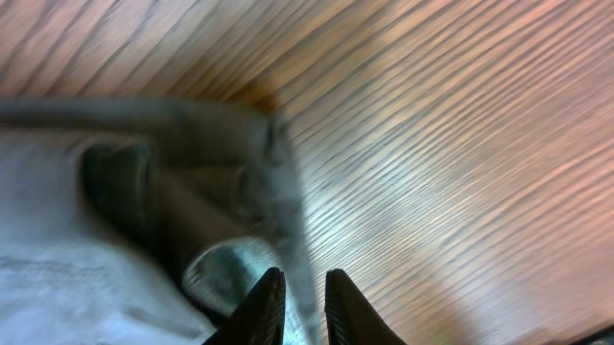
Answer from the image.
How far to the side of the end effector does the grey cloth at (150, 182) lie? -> 7.7 centimetres to the left
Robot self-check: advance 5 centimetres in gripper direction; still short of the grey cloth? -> yep
